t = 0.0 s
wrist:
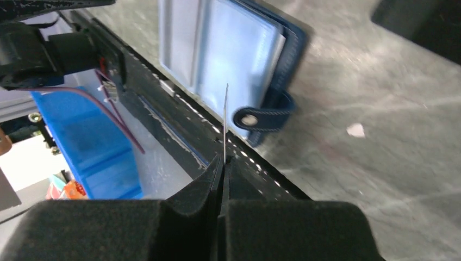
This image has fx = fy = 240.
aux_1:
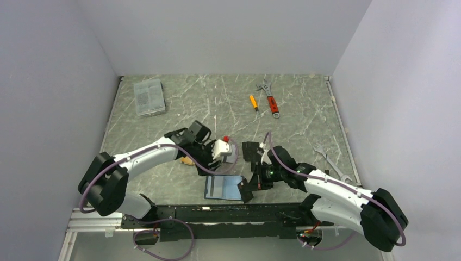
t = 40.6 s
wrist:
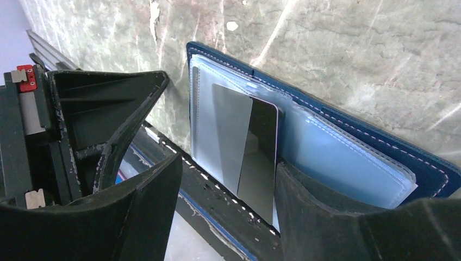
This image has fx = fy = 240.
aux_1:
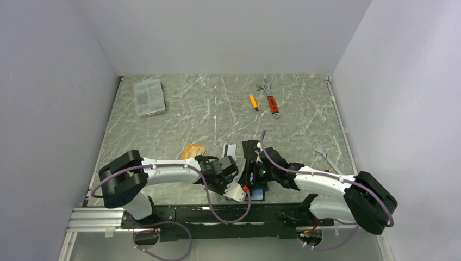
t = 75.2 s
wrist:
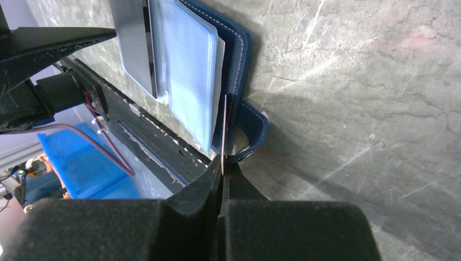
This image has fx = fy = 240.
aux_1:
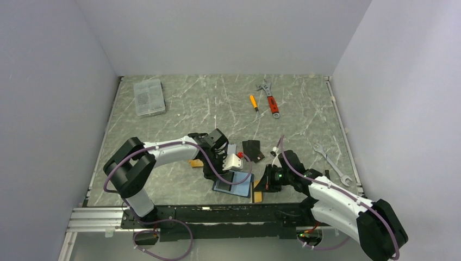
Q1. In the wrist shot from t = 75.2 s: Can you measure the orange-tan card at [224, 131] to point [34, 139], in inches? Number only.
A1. 29.1

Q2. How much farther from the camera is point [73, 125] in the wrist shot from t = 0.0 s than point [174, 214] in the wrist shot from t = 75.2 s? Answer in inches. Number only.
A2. 18.4

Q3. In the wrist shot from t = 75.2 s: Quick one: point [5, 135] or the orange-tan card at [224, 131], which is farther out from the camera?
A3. point [5, 135]

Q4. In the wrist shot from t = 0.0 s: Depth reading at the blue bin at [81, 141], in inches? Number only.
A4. 18.8

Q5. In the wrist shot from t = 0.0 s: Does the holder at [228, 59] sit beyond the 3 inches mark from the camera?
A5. Yes.

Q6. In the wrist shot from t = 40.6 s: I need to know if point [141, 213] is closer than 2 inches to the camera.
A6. No.

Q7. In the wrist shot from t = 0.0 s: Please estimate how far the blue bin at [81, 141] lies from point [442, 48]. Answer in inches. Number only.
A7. 21.8

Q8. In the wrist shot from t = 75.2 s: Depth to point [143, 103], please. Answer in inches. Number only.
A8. 10.8

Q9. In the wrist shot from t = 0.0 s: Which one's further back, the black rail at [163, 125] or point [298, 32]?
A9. black rail at [163, 125]

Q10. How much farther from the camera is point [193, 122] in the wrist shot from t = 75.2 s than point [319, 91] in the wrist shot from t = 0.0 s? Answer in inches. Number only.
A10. 1.3

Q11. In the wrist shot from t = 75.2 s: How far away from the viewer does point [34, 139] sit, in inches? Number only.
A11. 25.5

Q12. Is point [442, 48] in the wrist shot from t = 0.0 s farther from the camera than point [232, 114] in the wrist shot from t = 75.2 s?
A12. No.

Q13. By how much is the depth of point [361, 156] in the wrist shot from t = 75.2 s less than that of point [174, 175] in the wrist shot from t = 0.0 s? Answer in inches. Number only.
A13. 10.9

